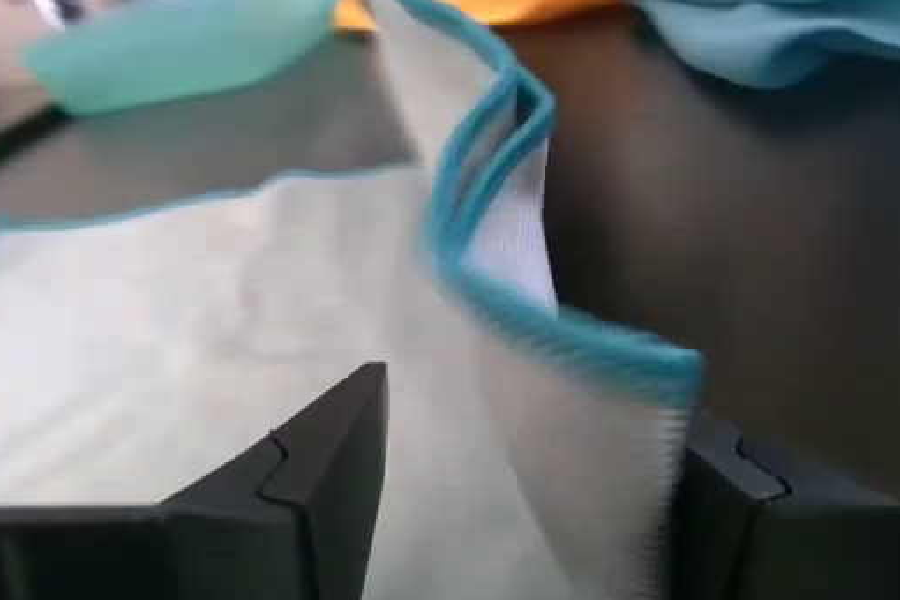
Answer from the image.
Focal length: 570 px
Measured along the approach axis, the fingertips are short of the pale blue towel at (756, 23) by 6 inches.
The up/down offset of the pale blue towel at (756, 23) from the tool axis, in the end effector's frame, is 3 inches up.
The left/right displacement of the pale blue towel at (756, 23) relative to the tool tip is 4 inches to the right.
